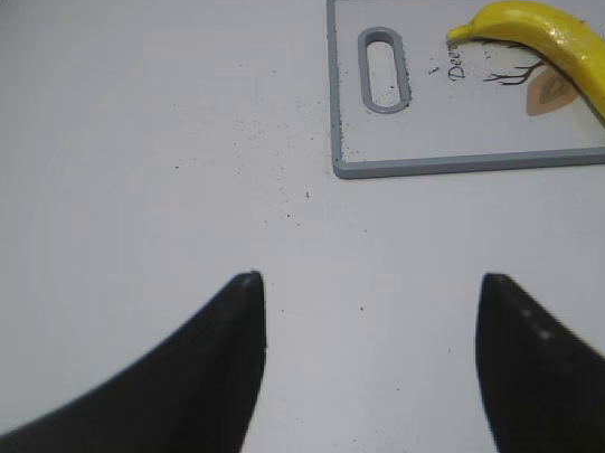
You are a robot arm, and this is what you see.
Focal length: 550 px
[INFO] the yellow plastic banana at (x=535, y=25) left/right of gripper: right
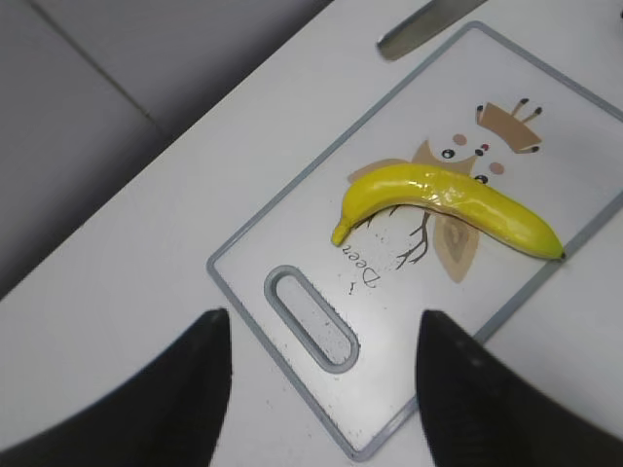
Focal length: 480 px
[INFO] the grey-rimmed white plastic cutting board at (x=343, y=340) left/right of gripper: right
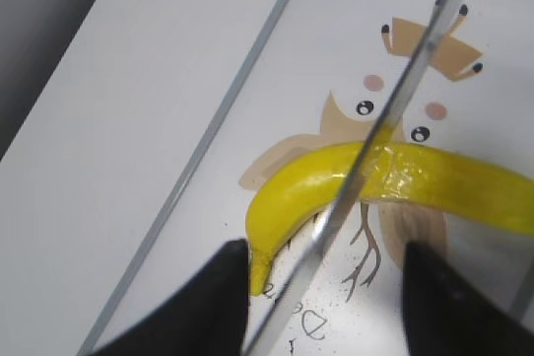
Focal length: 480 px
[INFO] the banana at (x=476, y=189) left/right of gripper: right
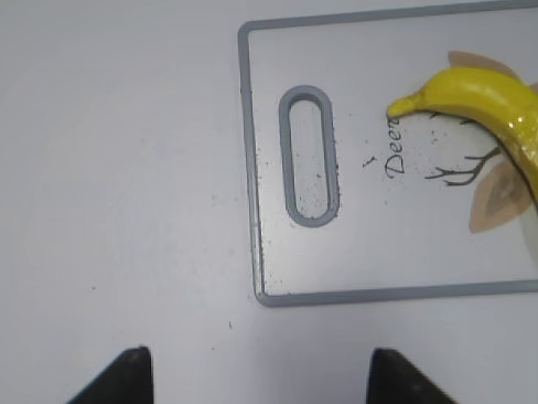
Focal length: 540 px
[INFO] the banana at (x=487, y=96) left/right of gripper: right
